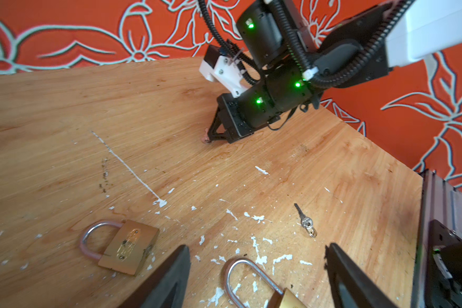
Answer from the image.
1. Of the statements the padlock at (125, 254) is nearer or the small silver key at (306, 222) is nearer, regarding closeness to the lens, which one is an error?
The small silver key is nearer.
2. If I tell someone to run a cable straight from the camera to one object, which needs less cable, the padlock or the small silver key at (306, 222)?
The padlock.
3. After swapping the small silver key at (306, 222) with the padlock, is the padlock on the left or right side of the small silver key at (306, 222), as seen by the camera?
Right.
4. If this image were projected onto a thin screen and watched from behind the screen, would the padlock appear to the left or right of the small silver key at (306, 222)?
Right.
